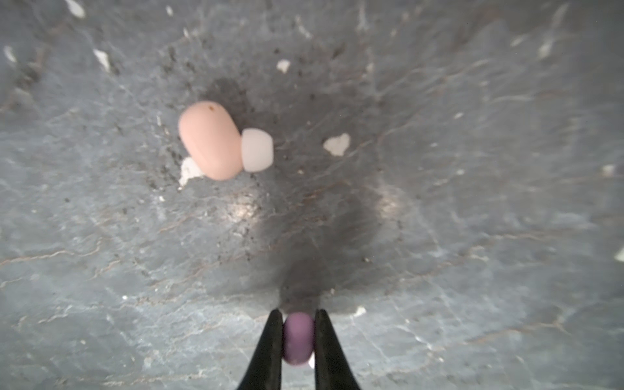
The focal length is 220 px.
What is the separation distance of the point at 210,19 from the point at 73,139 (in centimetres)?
6.4

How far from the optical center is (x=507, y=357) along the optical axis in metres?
0.104

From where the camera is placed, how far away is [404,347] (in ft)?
0.351

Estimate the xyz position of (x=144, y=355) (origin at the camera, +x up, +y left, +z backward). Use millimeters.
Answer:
(-87, 89, -126)

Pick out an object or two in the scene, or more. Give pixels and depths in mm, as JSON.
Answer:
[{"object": "peach earbud", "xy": [210, 140], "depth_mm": 60}]

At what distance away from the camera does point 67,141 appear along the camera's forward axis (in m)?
0.078

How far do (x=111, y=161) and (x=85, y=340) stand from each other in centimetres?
11.4

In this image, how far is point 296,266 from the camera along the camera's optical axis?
3.62 inches

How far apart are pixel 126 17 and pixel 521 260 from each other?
5.98 inches

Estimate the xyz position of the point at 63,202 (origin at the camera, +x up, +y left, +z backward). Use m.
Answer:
(-0.003, 0.096, -0.088)

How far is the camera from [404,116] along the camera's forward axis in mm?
66

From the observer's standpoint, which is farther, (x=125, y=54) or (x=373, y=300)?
(x=373, y=300)

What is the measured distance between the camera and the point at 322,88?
65 mm

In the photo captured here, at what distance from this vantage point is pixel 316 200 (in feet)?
0.261

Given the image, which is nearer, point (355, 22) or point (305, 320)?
point (355, 22)

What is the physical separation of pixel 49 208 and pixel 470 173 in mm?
161

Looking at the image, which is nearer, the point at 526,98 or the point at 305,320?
the point at 526,98

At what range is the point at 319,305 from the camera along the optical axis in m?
0.100
